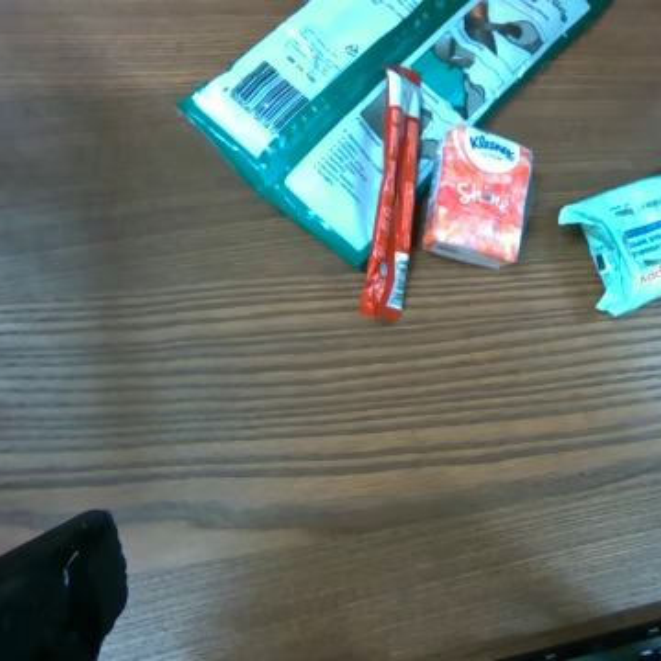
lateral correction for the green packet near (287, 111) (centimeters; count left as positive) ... +7
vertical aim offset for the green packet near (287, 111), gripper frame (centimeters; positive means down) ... -4
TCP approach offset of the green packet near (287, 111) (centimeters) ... 30
